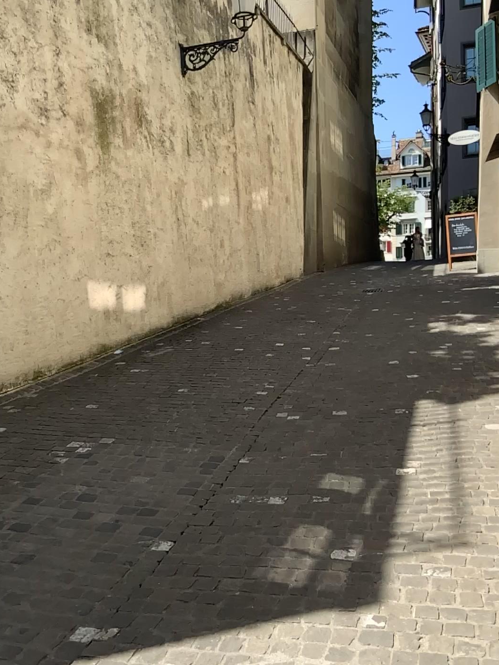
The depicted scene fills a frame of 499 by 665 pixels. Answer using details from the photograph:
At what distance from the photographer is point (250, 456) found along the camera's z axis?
4.77 metres

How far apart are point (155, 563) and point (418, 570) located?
1.13 meters

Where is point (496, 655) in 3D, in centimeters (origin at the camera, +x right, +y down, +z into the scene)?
(80, 105, 249)

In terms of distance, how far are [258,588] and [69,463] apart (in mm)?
2065

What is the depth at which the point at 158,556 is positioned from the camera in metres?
3.43

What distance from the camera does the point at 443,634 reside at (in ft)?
8.63

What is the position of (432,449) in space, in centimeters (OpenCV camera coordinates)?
(109, 70, 457)

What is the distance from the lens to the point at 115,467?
4.68 meters

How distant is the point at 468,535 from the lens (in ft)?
11.1

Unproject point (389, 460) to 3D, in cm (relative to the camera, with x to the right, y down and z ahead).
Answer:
(82, 75, 447)

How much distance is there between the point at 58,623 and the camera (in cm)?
286

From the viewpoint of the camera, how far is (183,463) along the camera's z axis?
4.70m

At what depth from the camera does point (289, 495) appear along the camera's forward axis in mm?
4060

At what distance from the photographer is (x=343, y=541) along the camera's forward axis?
343 cm
